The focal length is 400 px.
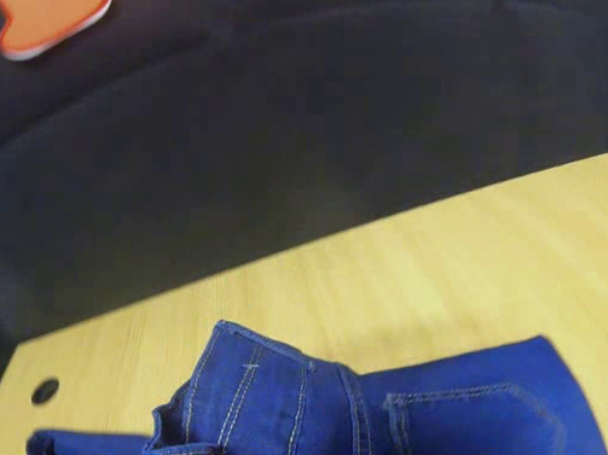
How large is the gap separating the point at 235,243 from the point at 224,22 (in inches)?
11.21

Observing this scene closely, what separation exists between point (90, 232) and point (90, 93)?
0.606ft

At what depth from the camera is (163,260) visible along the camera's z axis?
445 millimetres

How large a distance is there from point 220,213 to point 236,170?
0.200 feet

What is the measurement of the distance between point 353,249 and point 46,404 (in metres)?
0.44

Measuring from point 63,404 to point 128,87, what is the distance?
41.4cm

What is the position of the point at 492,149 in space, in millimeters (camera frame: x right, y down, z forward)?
(254, -128, 464)

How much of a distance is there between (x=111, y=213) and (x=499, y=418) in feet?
1.39

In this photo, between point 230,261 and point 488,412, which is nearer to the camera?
point 488,412

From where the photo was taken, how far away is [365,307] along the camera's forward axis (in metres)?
0.38

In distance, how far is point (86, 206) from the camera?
1.237ft

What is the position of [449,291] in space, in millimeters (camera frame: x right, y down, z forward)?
(150, 64, 372)

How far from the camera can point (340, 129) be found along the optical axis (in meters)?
0.41

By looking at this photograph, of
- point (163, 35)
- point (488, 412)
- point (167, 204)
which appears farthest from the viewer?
point (167, 204)

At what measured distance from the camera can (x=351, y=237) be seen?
0.48 metres

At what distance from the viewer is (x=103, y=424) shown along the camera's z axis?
313 mm

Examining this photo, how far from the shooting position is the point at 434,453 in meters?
0.20

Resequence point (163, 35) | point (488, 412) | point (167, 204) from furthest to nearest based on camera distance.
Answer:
point (167, 204)
point (163, 35)
point (488, 412)

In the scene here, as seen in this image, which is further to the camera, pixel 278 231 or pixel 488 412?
pixel 278 231

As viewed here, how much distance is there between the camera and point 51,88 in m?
0.29

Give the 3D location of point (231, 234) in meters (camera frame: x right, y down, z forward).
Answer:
(-0.085, 0.009, 0.451)

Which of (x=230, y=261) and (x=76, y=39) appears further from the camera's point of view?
(x=230, y=261)

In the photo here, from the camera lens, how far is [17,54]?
25.9 centimetres
